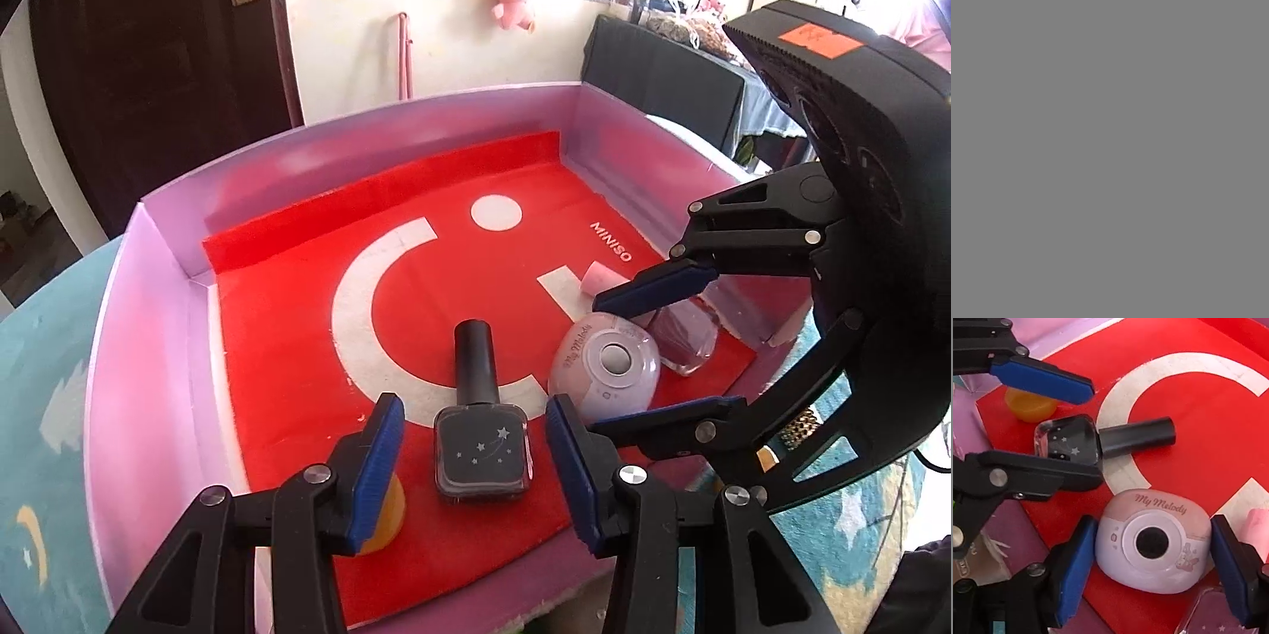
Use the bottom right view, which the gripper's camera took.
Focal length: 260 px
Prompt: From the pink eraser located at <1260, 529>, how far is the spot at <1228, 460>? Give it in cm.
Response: roughly 4.8 cm

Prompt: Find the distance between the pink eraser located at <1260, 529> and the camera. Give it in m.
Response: 0.102 m, roughly.

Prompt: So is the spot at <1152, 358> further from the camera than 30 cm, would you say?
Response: No.

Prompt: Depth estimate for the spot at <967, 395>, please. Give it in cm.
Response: Roughly 17.6 cm.

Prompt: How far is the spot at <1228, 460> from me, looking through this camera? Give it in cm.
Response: About 13.6 cm.

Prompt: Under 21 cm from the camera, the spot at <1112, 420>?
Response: Yes.

